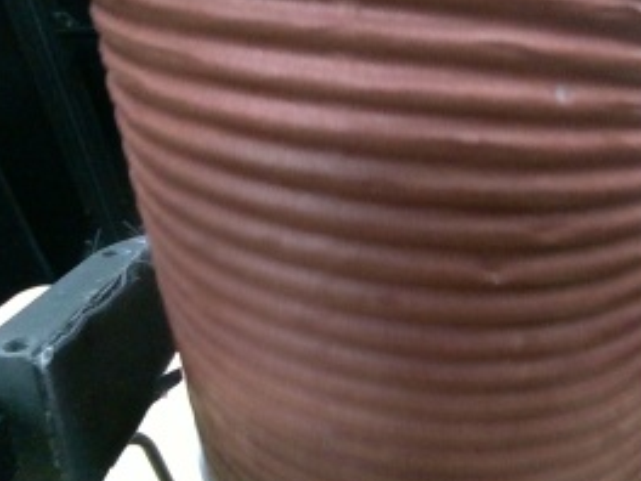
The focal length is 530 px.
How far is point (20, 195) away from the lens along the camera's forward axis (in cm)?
129.5

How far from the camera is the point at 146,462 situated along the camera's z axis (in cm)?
36.9

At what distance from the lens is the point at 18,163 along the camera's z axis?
128.0cm

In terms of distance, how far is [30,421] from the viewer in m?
0.070

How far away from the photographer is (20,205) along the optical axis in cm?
129.8

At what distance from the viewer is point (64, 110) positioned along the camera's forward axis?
4.079 feet

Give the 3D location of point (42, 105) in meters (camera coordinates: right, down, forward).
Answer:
(-0.638, -0.313, 1.271)

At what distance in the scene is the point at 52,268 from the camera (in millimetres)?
1383

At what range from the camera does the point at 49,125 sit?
4.253ft

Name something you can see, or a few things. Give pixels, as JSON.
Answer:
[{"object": "ribbed cup wall", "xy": [404, 214]}]

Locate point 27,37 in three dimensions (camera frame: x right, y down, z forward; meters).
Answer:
(-0.626, -0.438, 1.180)
